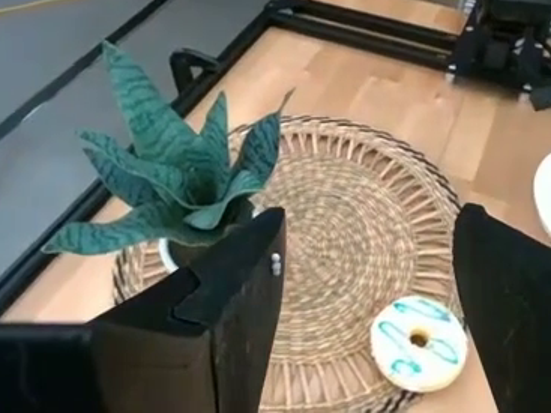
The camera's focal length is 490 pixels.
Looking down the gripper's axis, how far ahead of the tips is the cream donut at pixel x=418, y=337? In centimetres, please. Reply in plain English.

The forward distance from the fingertips along the gripper's pointing direction to the cream donut at pixel x=418, y=337 is 25.4 centimetres.

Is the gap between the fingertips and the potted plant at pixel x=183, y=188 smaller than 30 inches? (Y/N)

Y

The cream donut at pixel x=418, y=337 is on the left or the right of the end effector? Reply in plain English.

To reach the cream donut at pixel x=418, y=337, the hand has to go right.

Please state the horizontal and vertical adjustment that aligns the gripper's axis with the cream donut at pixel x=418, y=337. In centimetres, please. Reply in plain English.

The sideways and vertical offset from the gripper's axis to the cream donut at pixel x=418, y=337 is 7.0 centimetres right and 25.2 centimetres down.

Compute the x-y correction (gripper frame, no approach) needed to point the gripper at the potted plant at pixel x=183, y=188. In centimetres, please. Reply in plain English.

In gripper coordinates, pointing the fingers straight at the potted plant at pixel x=183, y=188 calls for a shift of 12.4 centimetres left and 10.5 centimetres down.

